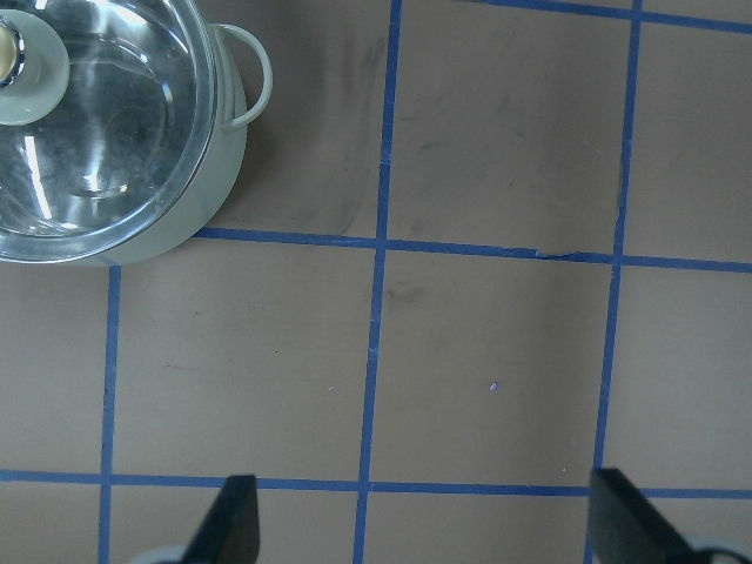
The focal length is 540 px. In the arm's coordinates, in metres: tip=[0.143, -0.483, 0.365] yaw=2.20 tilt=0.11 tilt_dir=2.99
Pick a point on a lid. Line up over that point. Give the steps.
Lid: pixel (108, 82)
Spot straight below the gripper: (363, 338)
Offset right in the image ≈ -0.193 m
Offset up in the image ≈ 0.209 m
Image right, in the arm's axes = (cos(yaw), sin(yaw)) = (cos(2.20), sin(2.20)) = (-0.589, 0.808)
Image up, in the arm's axes = (-sin(yaw), cos(yaw)) = (-0.808, -0.589)
Move = offset right * image right + offset up * image up = -0.193 * (-0.589, 0.808) + 0.209 * (-0.808, -0.589) = (-0.055, -0.279) m
Target = tip + move = (0.143, -0.483) + (-0.055, -0.279) = (0.088, -0.762) m
Distance to move = sqrt((-0.055)^2 + (-0.279)^2) = 0.284 m
Lined up already (within 0.02 m)? 0.284 >= 0.02, so no
